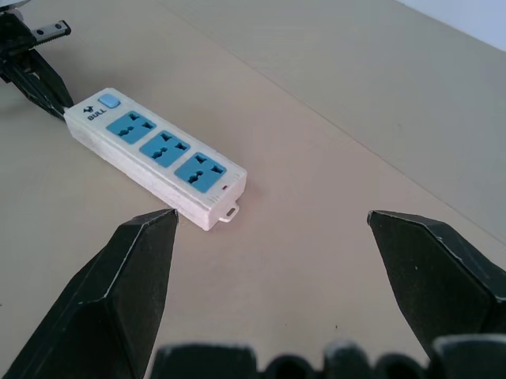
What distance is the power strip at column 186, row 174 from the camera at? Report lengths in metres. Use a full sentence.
From the viewpoint of this photo, the power strip at column 186, row 174 is 0.262 metres away.
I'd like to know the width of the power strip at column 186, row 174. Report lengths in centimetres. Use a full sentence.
The real width of the power strip at column 186, row 174 is roughly 6.0 centimetres.
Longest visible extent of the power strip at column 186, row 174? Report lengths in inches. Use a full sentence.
A ruler laid along the power strip at column 186, row 174 would read about 7.0 inches.
